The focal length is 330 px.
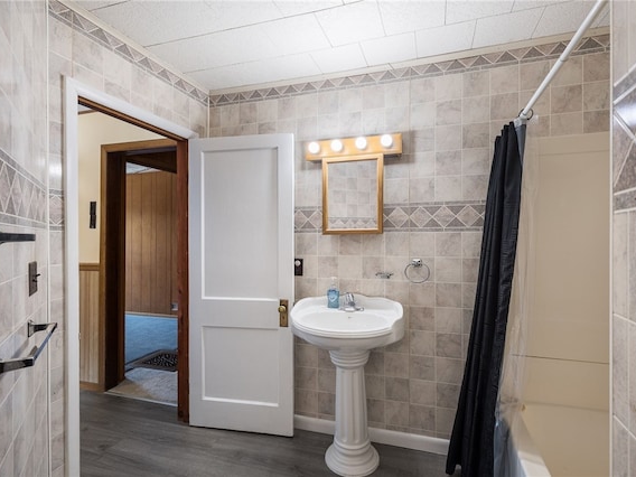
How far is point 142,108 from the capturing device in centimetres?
195

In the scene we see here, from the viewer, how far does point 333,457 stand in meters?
1.87

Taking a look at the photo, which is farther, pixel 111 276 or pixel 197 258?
pixel 111 276

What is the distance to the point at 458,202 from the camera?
6.26ft

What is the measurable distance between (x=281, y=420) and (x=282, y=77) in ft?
7.41

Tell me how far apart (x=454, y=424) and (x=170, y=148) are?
8.97ft

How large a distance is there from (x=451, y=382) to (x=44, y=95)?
2487mm

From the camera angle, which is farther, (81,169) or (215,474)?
(81,169)

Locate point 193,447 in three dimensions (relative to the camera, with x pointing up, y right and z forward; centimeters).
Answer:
(-129, -77, 206)

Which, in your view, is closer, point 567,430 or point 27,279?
point 27,279

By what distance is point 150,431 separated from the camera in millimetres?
2243

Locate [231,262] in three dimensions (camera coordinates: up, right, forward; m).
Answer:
(-0.16, -0.58, 2.22)

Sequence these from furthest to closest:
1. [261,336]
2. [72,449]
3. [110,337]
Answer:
[110,337] → [261,336] → [72,449]

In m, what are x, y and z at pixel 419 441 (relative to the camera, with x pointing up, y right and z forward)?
(-1.23, 0.62, 1.98)

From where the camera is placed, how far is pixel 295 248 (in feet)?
7.30

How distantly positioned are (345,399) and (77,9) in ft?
7.82

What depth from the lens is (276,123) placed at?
2.29 meters

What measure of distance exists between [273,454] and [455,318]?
135cm

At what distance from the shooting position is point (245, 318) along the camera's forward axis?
219 cm

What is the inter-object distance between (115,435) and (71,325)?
42.9 inches

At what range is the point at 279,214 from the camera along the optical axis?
83.0 inches

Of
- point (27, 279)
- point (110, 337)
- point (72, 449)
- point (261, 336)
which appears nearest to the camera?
point (27, 279)

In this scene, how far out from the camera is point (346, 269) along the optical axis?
212 cm
